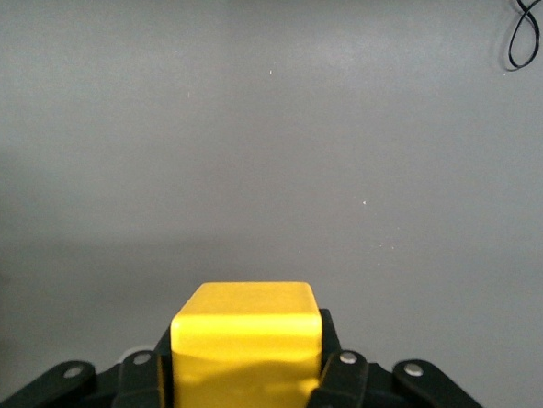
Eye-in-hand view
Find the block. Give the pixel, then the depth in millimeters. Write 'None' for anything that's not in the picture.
(x=246, y=351), 114 mm
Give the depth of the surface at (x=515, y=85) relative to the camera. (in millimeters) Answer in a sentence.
From where the picture was taken, the surface at (x=515, y=85) is about 504 mm away.
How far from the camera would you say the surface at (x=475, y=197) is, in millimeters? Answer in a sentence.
From the look of it, the surface at (x=475, y=197) is 538 mm from the camera.
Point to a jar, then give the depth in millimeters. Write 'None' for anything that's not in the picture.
None
